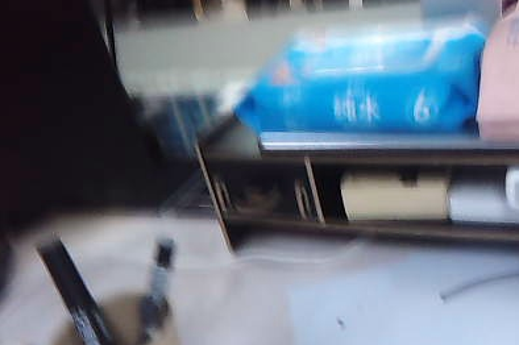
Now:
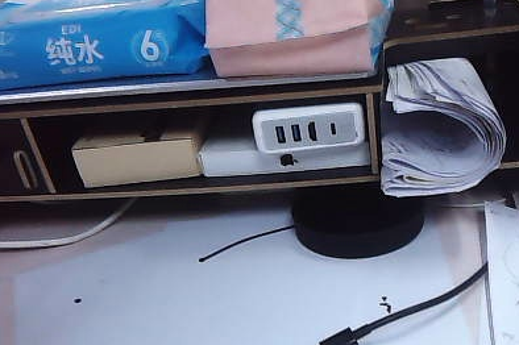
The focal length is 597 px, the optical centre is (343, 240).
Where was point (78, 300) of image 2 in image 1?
[340, 322]
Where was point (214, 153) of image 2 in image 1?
[462, 199]
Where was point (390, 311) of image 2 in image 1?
out of view
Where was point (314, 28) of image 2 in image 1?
out of view
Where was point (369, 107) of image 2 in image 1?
out of view
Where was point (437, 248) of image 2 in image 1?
out of view
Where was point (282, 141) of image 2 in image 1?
out of view
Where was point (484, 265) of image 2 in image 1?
out of view
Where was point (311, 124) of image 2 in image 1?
out of view
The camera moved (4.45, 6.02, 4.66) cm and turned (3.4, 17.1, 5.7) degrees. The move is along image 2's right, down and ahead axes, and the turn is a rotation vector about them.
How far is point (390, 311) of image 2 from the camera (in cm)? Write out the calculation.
Same point in image 1: out of view, so can't triangulate
Depth by eye ≈ 36.5 cm
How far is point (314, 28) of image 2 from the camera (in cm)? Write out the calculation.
Same point in image 1: out of view, so can't triangulate
Depth by eye ≈ 37.6 cm
